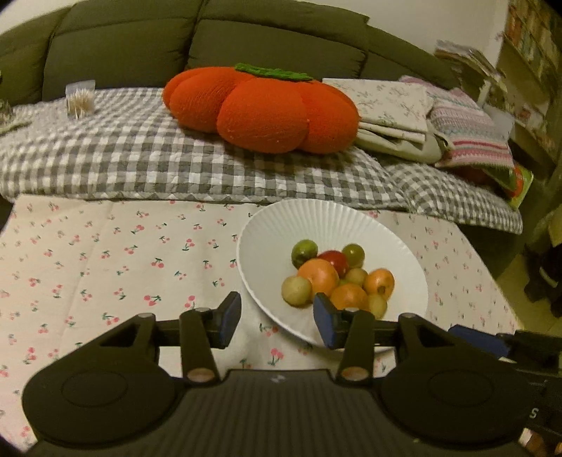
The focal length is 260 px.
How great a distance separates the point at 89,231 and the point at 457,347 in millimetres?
362

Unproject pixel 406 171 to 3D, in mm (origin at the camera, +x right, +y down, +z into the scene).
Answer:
(297, -151, 539)

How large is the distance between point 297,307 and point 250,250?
72mm

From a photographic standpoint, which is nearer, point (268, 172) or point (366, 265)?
point (366, 265)

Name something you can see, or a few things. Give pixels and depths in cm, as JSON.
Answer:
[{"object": "orange pumpkin cushion", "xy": [260, 109], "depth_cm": 32.0}, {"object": "tablecloth", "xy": [105, 267], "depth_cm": 23.6}, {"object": "white ribbed plate", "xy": [281, 225], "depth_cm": 30.4}, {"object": "toothpick box", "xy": [80, 98], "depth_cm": 36.8}, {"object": "grey checked blanket", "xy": [141, 155], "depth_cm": 32.3}]

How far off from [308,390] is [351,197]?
375 mm

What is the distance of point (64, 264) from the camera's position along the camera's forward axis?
8.71 inches

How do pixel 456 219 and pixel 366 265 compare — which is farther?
pixel 456 219

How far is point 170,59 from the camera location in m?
0.631

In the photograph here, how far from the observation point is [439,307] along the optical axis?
28.7cm

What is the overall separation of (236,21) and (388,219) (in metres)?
0.780

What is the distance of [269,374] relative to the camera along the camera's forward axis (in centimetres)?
6.1

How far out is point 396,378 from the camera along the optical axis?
55 millimetres

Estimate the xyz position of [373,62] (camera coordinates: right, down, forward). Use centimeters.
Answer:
(34.6, -63.0, 74.7)

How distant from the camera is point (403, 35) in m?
0.851

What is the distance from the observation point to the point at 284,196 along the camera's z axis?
369 mm

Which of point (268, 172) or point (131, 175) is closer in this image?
point (131, 175)

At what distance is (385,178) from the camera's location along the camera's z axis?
0.461 m
